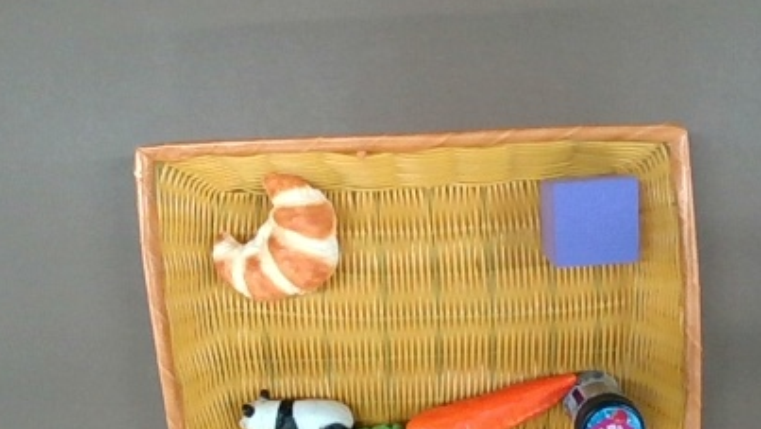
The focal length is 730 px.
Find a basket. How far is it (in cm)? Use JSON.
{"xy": [446, 307], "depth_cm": 59.4}
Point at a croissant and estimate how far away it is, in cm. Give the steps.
Pixel: (291, 256)
Endpoints: (245, 294), (323, 194)
Apparent span = √((323 - 245)² + (294 - 194)²) = 127 px
True span ≈ 9.6 cm
Depth = focal length · true span / apparent span = 730 · 9.6 / 127 = 55.2 cm
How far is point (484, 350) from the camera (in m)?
0.60
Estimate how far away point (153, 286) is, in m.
0.53
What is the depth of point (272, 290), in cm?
55.3
